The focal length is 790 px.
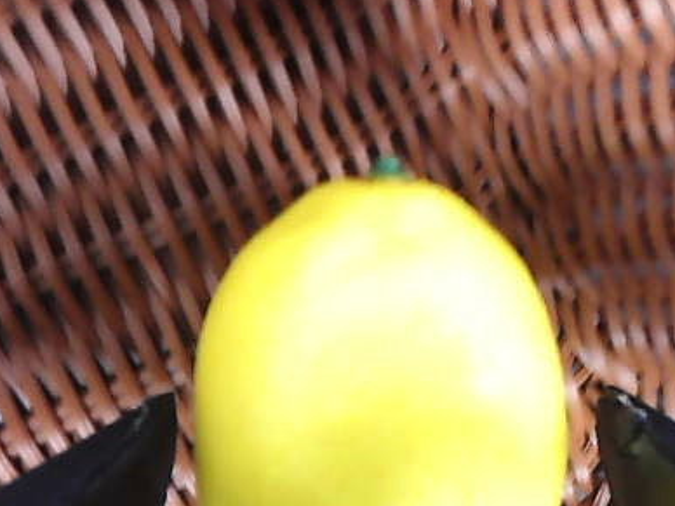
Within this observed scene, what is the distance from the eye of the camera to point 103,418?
0.507 ft

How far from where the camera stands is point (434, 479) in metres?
0.108

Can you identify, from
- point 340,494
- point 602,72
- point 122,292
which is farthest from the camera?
point 122,292

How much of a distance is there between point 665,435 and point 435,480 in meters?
0.033

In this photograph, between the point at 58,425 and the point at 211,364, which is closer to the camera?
the point at 211,364

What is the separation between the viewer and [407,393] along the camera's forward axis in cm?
10.9

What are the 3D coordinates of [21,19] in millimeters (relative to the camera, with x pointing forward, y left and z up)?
(144, 55, 41)

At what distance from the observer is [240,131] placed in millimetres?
150

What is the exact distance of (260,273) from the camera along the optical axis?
0.391ft

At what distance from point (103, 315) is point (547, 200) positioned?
8.8cm

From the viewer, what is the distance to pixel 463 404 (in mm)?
110

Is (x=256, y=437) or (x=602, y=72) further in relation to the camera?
(x=602, y=72)

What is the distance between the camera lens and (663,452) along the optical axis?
105 millimetres

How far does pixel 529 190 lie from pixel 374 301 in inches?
2.18

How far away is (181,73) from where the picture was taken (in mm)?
146

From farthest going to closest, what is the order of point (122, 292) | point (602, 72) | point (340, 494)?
point (122, 292) → point (602, 72) → point (340, 494)

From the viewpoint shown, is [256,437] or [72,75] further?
[72,75]

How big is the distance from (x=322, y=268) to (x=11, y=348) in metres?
0.069

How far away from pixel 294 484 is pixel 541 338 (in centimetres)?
4.3

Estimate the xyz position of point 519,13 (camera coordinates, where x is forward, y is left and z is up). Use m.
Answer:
(0.138, -0.032, 0.043)

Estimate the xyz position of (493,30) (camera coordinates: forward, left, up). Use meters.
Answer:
(0.145, -0.029, 0.041)

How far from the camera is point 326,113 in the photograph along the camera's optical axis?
15.3 centimetres

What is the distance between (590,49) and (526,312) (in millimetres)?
47
